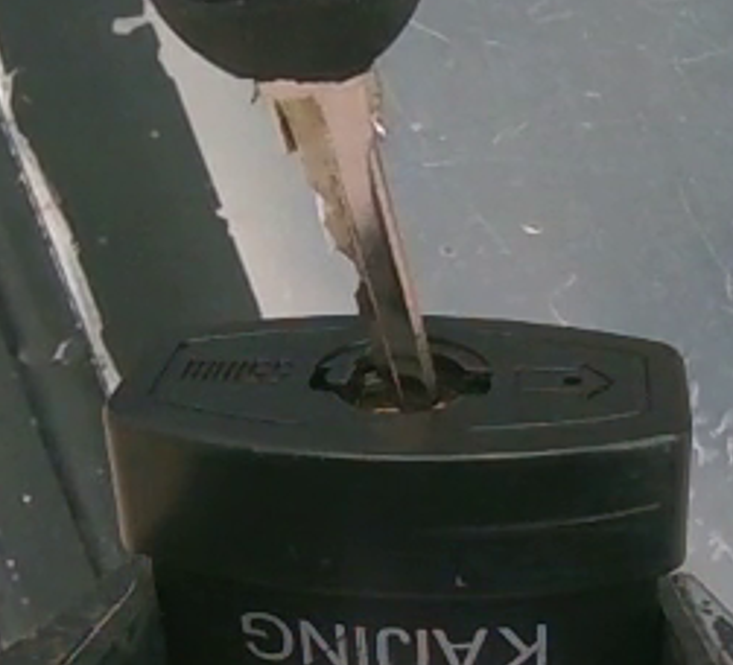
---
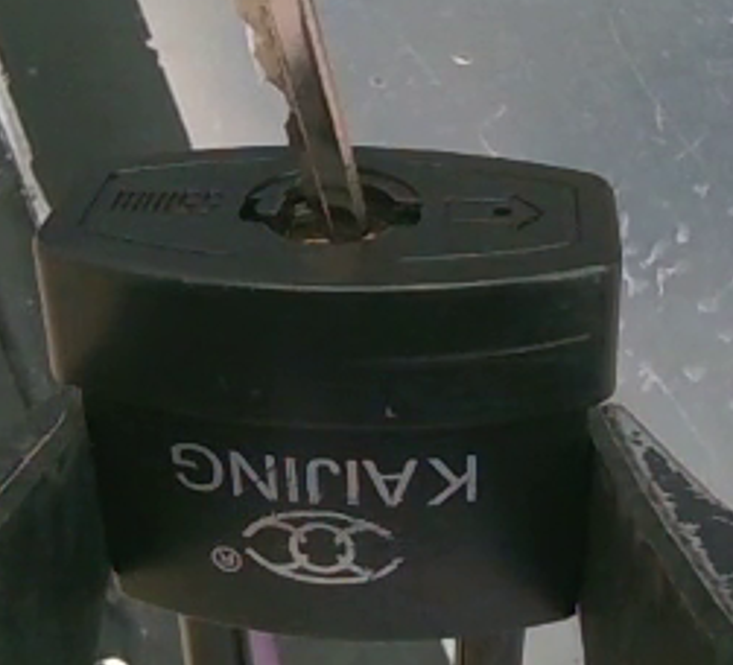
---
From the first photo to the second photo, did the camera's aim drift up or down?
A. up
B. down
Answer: B
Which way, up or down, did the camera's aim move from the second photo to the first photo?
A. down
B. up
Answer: B
